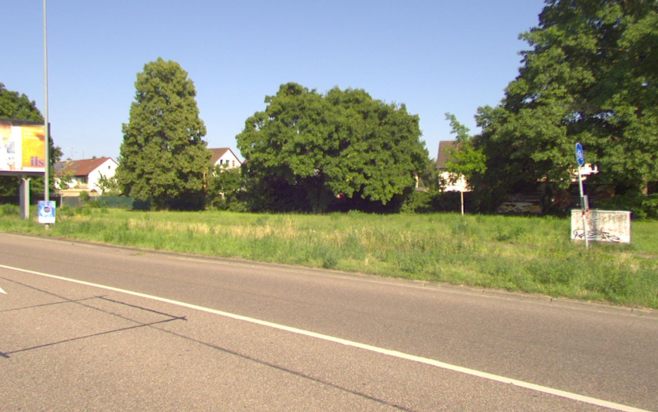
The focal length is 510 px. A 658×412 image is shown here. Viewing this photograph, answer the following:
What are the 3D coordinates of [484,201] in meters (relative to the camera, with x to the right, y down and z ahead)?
(12.89, -0.35, 44.05)

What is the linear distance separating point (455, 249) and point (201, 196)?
43303 millimetres

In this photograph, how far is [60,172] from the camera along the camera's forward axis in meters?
52.7

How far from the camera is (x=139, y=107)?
48.7 meters

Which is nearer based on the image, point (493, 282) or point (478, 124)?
point (493, 282)

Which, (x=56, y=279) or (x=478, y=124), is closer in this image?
(x=56, y=279)

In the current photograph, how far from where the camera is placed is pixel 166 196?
53447 mm

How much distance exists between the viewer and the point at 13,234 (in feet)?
65.4

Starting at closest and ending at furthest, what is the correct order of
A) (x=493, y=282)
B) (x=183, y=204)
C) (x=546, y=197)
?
(x=493, y=282)
(x=546, y=197)
(x=183, y=204)

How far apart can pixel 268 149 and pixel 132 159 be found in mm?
16110

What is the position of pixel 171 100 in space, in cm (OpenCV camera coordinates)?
(-1519, -994, 4810)

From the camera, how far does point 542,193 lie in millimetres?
45986

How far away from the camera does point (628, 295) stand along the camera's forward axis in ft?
25.6

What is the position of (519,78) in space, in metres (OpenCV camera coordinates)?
(13.43, -8.80, 37.34)

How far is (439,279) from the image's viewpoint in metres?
9.19

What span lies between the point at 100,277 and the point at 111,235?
22.4 ft

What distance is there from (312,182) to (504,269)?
34.9m

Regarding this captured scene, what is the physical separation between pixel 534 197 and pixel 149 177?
113ft

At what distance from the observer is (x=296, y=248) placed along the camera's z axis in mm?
12811

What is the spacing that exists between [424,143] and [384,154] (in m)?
3.80

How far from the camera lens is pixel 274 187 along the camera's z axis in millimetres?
52424

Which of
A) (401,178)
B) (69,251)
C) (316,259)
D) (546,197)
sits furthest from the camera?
(546,197)

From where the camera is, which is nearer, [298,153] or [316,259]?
[316,259]
